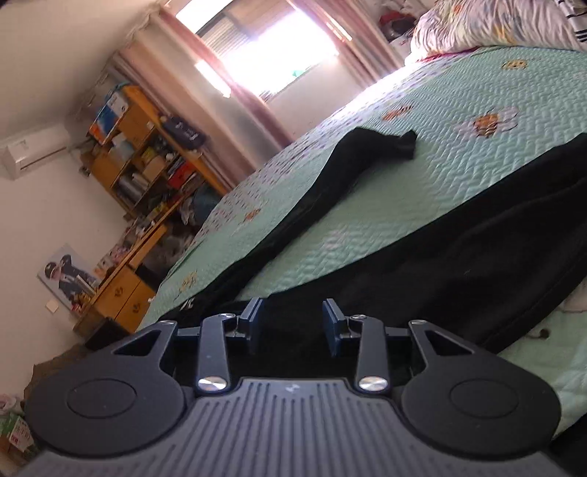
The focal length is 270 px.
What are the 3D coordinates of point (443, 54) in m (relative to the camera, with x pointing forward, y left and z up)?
(0.924, -0.696, 0.870)

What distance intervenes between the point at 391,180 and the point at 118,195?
2865 millimetres

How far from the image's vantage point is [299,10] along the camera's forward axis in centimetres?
180.5

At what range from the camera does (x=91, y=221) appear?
2068 mm

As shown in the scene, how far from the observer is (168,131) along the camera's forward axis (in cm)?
213.8

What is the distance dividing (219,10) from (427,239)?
359.3 centimetres

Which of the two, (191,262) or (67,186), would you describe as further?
(67,186)

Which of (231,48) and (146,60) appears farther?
(231,48)

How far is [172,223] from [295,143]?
157.3cm

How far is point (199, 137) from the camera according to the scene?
91.80 inches

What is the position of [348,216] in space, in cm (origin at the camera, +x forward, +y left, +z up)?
(43.3, -8.6, 3.8)

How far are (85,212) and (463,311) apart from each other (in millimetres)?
2834

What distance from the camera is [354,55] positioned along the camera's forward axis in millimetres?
1982

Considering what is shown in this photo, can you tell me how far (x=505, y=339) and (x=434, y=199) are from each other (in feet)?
0.684

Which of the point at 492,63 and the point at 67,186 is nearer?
the point at 492,63

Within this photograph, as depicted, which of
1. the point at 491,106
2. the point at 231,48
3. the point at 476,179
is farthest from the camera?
the point at 231,48

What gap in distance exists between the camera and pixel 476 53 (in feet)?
2.094

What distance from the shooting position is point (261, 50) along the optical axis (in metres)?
2.512

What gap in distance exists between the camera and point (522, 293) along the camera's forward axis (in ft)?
0.479

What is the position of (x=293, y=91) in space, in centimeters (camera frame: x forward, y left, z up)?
(228.3, 1.5, 137.4)

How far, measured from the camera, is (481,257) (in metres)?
0.195

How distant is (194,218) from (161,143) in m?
0.814

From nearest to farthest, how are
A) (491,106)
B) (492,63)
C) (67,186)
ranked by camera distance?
1. (491,106)
2. (492,63)
3. (67,186)
